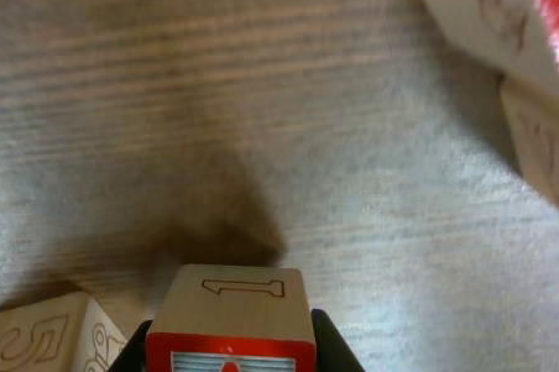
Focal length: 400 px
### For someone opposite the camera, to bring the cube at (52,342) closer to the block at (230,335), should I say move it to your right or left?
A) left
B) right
A

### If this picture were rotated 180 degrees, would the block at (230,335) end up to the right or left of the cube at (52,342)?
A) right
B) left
B

